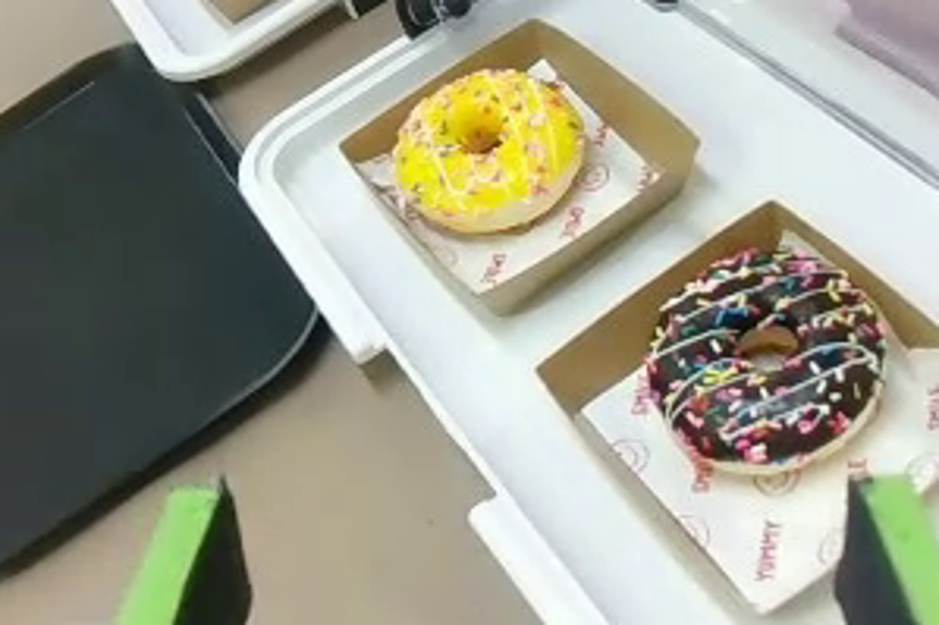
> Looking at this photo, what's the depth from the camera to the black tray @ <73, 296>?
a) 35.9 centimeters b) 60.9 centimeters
b
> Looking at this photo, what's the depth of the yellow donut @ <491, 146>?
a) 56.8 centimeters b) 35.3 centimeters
a
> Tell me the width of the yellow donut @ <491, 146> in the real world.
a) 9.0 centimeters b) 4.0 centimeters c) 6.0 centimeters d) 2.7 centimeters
a
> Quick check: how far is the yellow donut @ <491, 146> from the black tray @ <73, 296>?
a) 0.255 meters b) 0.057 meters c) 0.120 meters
a
